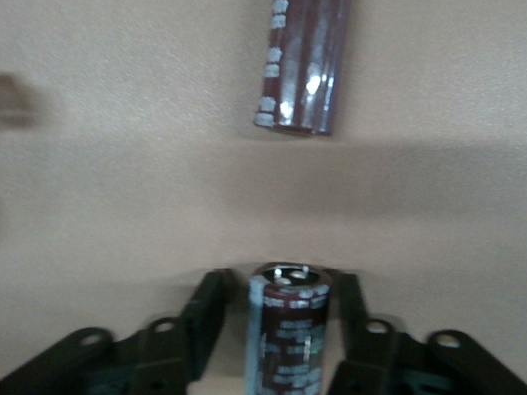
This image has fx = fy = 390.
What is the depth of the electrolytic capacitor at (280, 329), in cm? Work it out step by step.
Real size: about 2.8 cm
Opposite edges: (247, 328), (325, 332)
Size in the image = sqrt((325 - 247)^2 + (332 - 328)^2) = 78 px
Depth = focal length * real size / size in the image = 390 * 2.8 / 78 = 14.0 cm
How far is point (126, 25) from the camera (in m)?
0.150
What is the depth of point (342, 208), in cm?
15.9
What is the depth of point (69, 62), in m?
0.150
